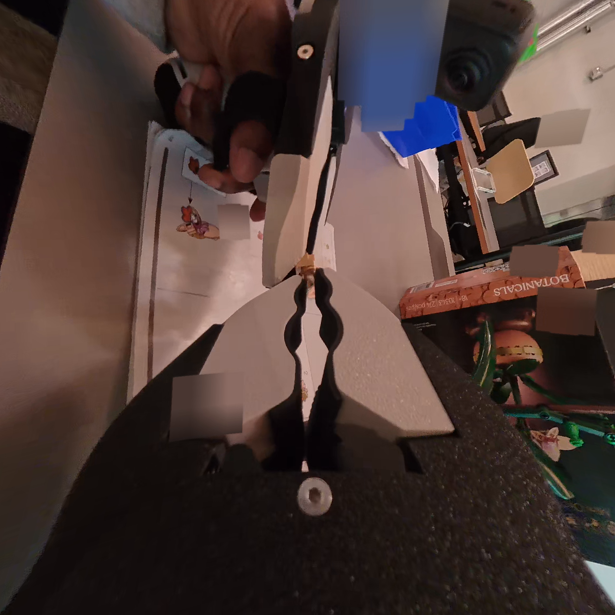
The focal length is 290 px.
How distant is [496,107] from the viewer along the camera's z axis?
2.447m

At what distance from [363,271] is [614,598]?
4.308 meters

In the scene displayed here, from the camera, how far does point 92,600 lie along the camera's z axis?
0.135 feet

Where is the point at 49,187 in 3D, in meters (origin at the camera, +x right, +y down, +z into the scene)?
(-0.111, -0.052, 0.127)

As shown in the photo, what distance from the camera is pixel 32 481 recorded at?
0.356ft

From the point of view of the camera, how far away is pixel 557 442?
26.7 centimetres

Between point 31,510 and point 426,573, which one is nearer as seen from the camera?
point 426,573

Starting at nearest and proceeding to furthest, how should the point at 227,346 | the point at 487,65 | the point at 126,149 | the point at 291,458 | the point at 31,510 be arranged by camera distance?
the point at 227,346, the point at 31,510, the point at 487,65, the point at 126,149, the point at 291,458

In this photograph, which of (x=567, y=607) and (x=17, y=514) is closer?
(x=567, y=607)

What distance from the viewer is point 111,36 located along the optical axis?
0.159m

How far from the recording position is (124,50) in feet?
0.533

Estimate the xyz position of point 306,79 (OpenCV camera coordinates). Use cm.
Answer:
(0.0, -8.7, 10.6)

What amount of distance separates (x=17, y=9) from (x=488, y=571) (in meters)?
0.300

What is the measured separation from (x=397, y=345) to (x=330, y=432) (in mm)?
124

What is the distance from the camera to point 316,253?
267mm

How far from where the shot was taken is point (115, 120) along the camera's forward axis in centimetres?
15.2

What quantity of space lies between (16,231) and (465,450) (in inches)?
6.67

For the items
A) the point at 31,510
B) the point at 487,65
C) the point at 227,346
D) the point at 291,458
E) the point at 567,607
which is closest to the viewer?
the point at 567,607

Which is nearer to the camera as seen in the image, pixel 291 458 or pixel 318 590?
pixel 318 590

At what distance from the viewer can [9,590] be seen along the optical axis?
0.101 m

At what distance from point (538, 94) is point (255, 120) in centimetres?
595.6

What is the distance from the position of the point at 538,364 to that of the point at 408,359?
0.960 feet

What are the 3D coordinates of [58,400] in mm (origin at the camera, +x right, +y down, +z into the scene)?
(-97, 36, 118)
